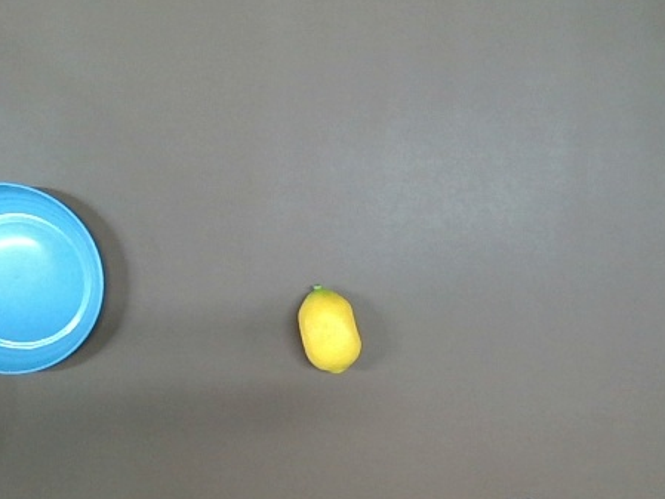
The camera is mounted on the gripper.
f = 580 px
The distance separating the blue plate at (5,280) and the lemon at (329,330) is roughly 35 centimetres.
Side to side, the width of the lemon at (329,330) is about 6 centimetres.
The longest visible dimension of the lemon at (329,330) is 9 centimetres.
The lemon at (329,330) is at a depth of 57 centimetres.
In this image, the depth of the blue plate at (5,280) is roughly 60 centimetres.
